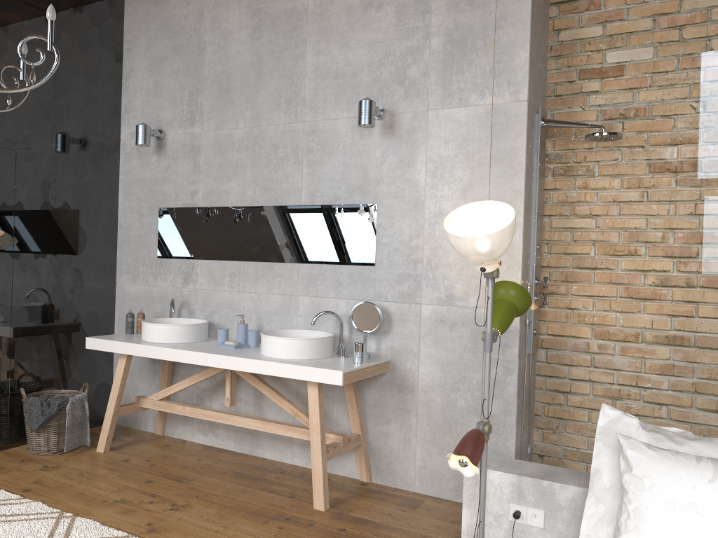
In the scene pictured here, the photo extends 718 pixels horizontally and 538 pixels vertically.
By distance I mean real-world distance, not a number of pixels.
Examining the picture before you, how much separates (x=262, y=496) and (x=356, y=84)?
2.50 meters

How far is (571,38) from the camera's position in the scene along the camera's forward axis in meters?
2.62

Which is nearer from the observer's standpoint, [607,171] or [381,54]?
[607,171]

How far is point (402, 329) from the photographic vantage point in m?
3.68

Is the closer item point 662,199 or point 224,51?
point 662,199

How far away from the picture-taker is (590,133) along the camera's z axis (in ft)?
8.47

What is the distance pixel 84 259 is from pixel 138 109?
122cm

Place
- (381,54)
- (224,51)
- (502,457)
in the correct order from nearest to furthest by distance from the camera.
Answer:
(502,457)
(381,54)
(224,51)

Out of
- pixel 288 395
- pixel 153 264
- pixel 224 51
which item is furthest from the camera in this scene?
pixel 153 264

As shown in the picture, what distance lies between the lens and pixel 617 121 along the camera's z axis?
2.53 m

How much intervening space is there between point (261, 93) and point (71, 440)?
2628 mm

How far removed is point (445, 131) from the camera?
356 cm

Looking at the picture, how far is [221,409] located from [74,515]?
52.8 inches

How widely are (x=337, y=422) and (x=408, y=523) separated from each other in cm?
87

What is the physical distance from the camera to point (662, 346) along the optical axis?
244cm

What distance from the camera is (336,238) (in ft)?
12.8

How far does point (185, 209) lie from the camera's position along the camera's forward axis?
14.8 ft

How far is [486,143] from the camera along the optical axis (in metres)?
3.44

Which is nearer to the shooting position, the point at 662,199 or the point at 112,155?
the point at 662,199

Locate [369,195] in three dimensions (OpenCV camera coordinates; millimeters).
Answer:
(66, -452, 3797)

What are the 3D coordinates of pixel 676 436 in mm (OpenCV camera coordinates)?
(1117, 588, 2185)

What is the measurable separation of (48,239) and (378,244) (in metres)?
2.38

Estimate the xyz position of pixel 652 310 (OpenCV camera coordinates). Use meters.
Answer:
(1.16, 0.17, 2.46)
